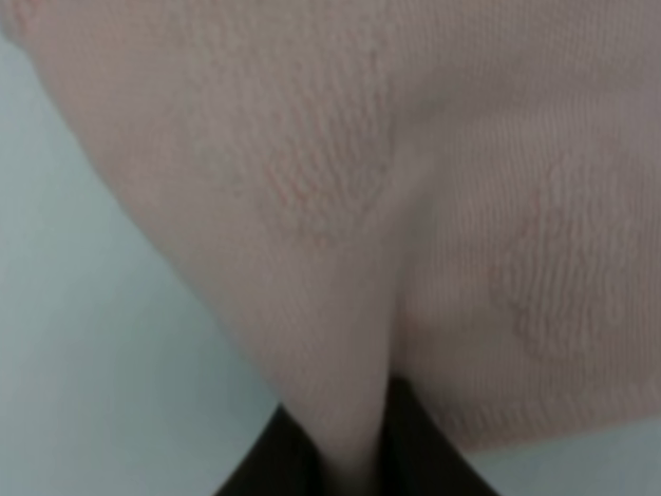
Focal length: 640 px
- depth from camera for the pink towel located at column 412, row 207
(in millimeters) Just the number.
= 113
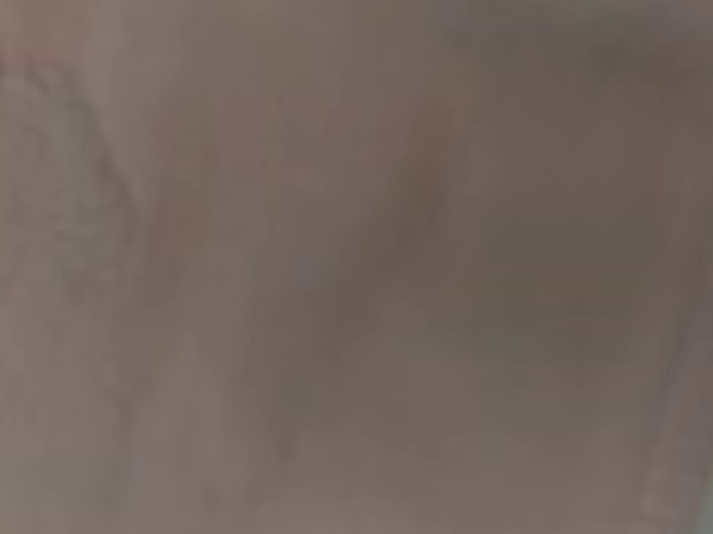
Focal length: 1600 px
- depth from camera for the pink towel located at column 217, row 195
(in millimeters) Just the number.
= 170
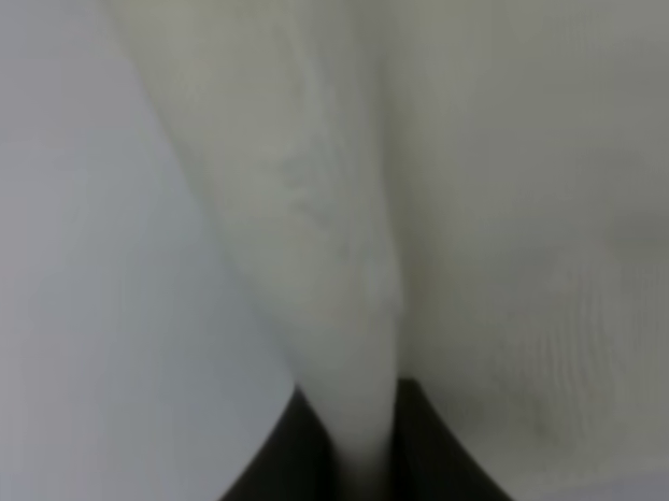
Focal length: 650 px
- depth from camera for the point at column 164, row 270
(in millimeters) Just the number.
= 135
